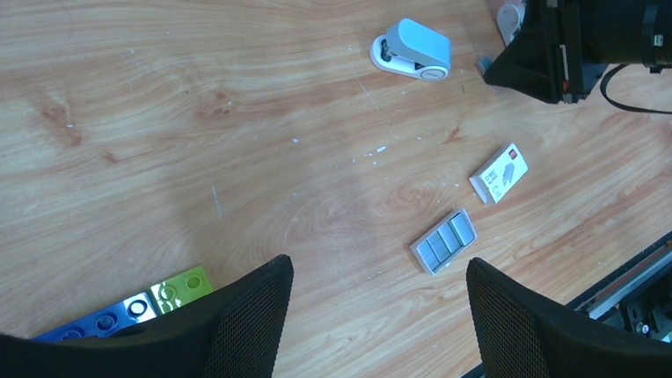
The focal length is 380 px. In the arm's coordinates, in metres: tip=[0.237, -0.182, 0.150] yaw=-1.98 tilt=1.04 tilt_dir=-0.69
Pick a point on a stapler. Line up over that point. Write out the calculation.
Stapler: at (410, 52)
Going straight down, the gripper lands at: (295, 257)
Gap right in the image ≈ 0.070 m
Gap up in the image ≈ 0.155 m
Image right, in the arm's axes = (cos(yaw), sin(yaw)) = (cos(-1.98), sin(-1.98)) = (-0.398, -0.917)
Image up, in the arm's axes = (-sin(yaw), cos(yaw)) = (0.917, -0.398)
Move = gap right × image right + gap up × image up = 0.070 × (-0.398, -0.917) + 0.155 × (0.917, -0.398) = (0.114, -0.126) m
Target = tip + move = (0.237, -0.182) + (0.114, -0.126) = (0.351, -0.308) m
Distance to move = √(0.114² + (-0.126)²) = 0.170 m
Already lined up (within 0.02 m)? 0.170 ≥ 0.02, so no
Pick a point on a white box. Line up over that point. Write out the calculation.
White box: at (498, 175)
Going straight down, the gripper lands at: (295, 257)
Gap right in the image ≈ 0.175 m
Gap up in the image ≈ 0.076 m
Image right, in the arm's axes = (cos(yaw), sin(yaw)) = (cos(-1.98), sin(-1.98)) = (-0.398, -0.917)
Image up, in the arm's axes = (-sin(yaw), cos(yaw)) = (0.917, -0.398)
Move = gap right × image right + gap up × image up = 0.175 × (-0.398, -0.917) + 0.076 × (0.917, -0.398) = (0.000, -0.191) m
Target = tip + move = (0.237, -0.182) + (0.000, -0.191) = (0.237, -0.373) m
Distance to move = √(0.000² + (-0.191)²) = 0.191 m
Already lined up (within 0.02 m)? 0.191 ≥ 0.02, so no
